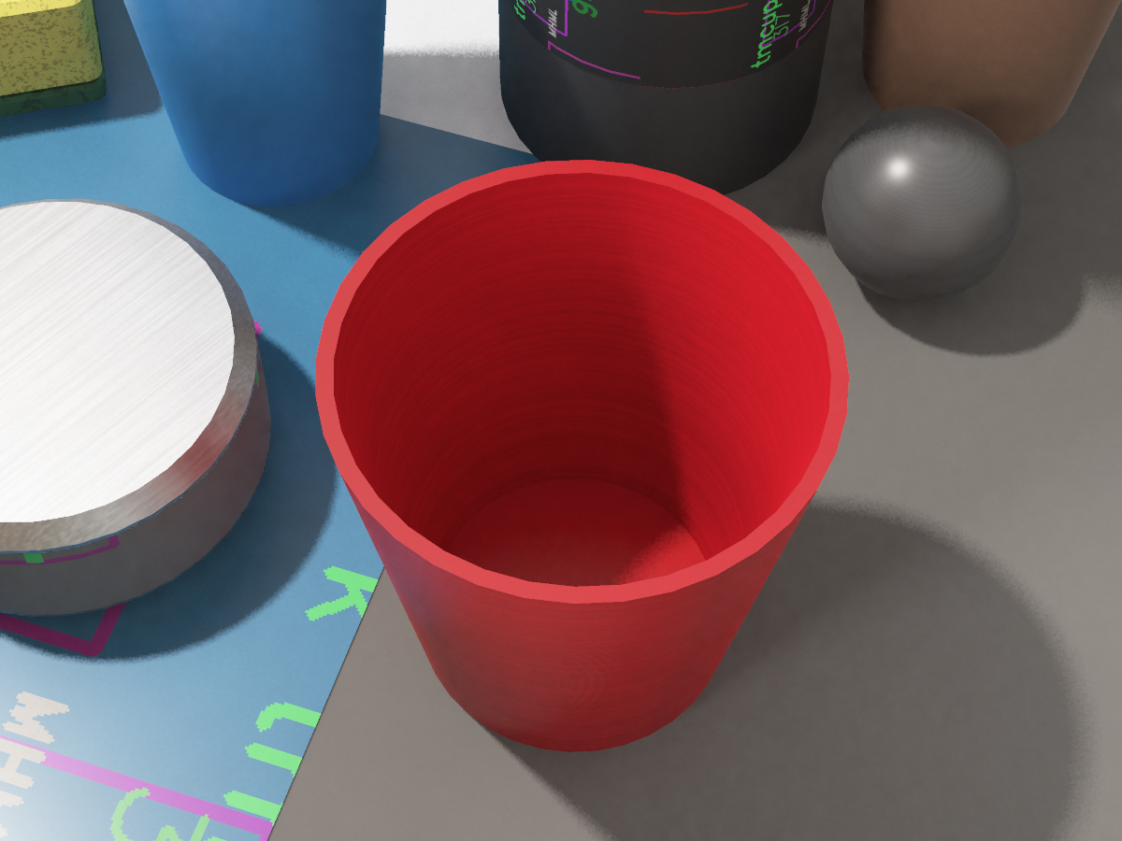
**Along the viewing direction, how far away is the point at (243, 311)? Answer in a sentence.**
In this image, the depth of the point at (243, 311) is roughly 16.9 in.

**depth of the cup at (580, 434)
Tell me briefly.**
The cup at (580, 434) sits 17.0 in from the camera.

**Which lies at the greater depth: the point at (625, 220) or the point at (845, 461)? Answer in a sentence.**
Of the point at (625, 220) and the point at (845, 461), the one sitting further away is the point at (845, 461).

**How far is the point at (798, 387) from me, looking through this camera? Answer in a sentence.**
The camera is separated from the point at (798, 387) by 14.7 in.

